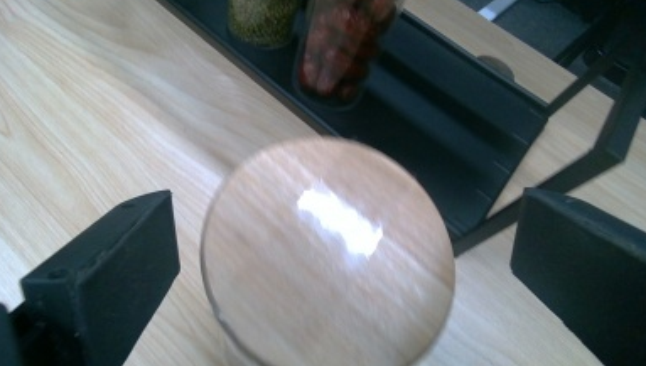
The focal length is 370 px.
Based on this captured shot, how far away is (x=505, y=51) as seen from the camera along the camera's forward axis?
1.437 ft

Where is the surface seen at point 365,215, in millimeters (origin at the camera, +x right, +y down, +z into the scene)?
(14, 10, 121)

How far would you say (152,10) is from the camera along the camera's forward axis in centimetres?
34.5

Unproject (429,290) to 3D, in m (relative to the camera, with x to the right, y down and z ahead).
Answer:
(0.032, 0.033, 0.112)

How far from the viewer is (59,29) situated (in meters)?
0.309

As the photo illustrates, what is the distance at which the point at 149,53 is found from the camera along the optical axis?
1.044 feet

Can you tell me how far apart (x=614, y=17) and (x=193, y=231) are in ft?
4.482

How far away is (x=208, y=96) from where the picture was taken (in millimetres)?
310

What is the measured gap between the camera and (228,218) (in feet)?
0.360

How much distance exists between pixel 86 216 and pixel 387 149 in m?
0.232

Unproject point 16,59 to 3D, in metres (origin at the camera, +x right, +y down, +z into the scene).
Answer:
(-0.249, -0.100, 0.285)

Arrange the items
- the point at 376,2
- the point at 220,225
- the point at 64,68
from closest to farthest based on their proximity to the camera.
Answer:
1. the point at 220,225
2. the point at 376,2
3. the point at 64,68

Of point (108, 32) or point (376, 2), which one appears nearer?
point (376, 2)

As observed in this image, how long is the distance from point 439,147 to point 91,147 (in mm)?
283

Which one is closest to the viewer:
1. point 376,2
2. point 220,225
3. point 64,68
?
point 220,225

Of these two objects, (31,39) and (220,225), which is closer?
(220,225)

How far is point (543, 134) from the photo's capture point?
385mm

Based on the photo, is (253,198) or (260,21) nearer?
(253,198)

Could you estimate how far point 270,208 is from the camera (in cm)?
11.5

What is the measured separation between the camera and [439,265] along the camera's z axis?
0.117 m

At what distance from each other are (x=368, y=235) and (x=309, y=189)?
0.024 metres

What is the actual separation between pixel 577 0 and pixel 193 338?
2.465 m

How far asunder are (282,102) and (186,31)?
121 millimetres
